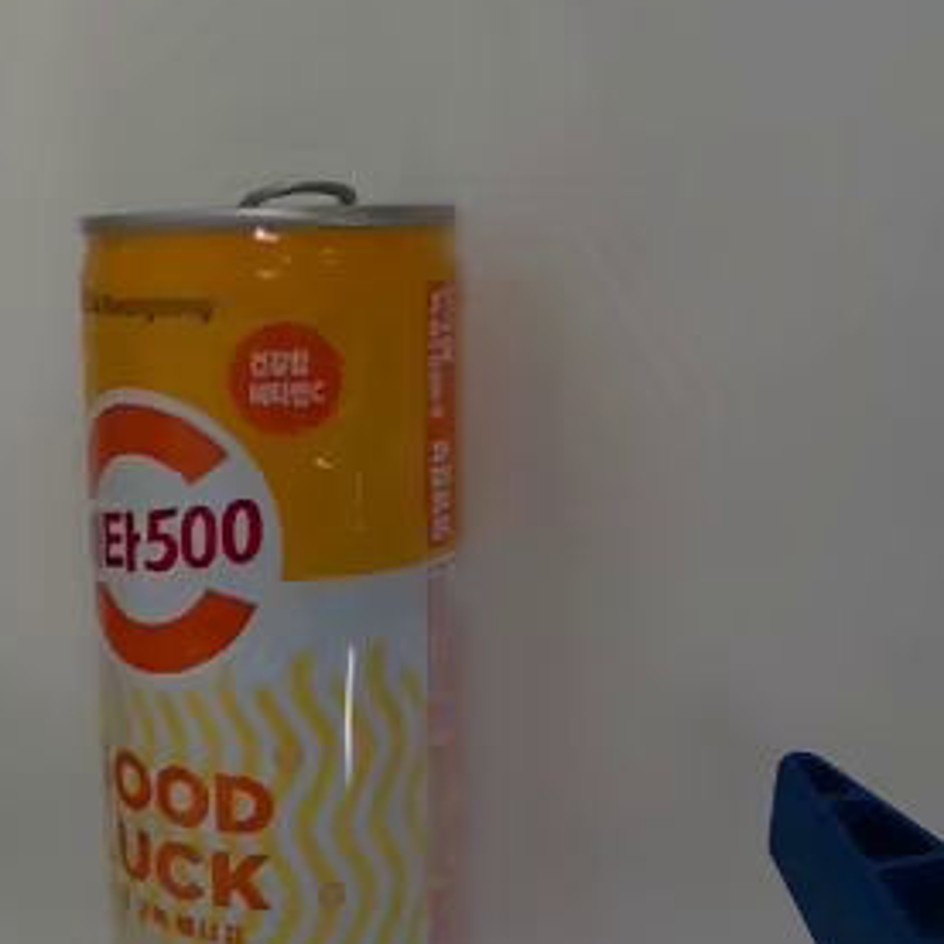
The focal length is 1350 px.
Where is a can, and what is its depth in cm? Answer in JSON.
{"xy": [271, 442], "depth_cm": 16.4}
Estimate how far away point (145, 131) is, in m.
0.219
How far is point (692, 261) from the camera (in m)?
0.194
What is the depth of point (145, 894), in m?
0.180
